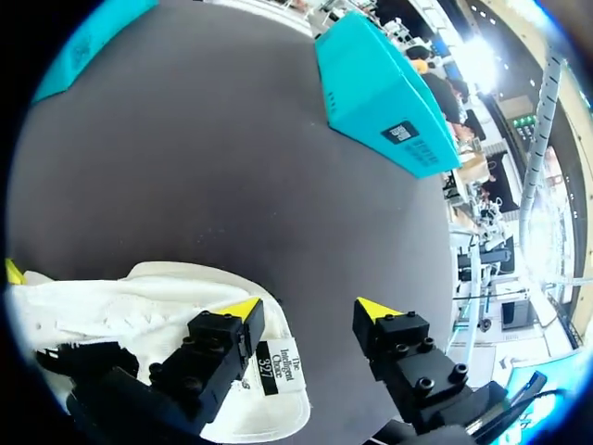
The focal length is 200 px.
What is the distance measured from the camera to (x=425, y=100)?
438mm

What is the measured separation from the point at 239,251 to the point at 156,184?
3.90 inches

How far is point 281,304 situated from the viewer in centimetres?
18.3

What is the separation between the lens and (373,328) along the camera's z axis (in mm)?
81

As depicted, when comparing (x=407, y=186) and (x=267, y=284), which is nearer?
(x=267, y=284)

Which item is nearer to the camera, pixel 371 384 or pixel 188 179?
pixel 188 179

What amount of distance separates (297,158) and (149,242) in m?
0.18

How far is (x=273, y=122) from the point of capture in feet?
0.69

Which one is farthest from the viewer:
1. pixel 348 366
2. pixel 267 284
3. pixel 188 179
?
pixel 348 366

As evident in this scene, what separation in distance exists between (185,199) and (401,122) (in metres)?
0.31

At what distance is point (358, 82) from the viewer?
218 millimetres

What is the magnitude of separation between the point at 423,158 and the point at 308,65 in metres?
0.31

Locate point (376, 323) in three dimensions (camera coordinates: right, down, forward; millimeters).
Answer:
(32, 45, 81)

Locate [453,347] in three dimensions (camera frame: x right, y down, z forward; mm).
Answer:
(2982, 2465, 2636)

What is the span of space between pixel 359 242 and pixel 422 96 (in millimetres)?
558

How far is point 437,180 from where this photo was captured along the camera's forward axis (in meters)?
0.64

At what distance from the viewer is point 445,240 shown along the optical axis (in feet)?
1.88

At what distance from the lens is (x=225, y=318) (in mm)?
78

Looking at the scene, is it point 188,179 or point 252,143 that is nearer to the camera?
point 188,179

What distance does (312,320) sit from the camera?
203 millimetres

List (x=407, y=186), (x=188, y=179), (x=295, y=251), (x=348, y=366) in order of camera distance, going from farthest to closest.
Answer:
(x=407, y=186)
(x=348, y=366)
(x=295, y=251)
(x=188, y=179)

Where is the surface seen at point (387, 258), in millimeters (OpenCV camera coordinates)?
(133, 51, 310)

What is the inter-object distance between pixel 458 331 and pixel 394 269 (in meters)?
4.58
